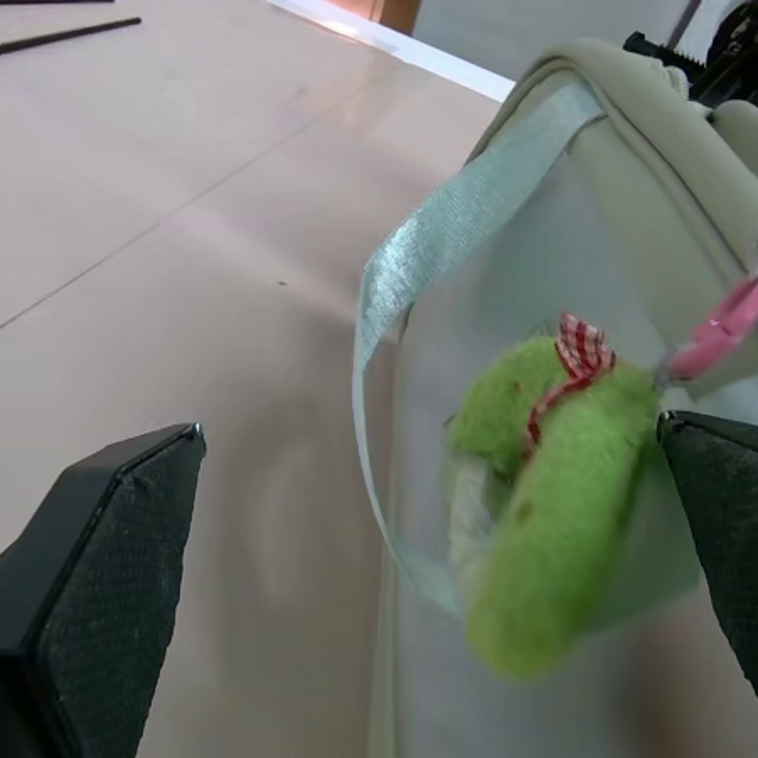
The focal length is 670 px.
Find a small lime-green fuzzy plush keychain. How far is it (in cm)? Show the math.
Pixel: (561, 420)
Endpoints: (488, 665), (579, 321)
Apparent size = √((579 - 488)² + (665 - 321)²) = 356 px
Physical size ≈ 5.5 cm
Depth = focal length × physical size / apparent size = 670 × 5.5 / 356 = 10.4 cm
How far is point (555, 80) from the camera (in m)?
0.170
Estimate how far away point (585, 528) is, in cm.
9.2
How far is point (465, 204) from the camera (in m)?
0.163
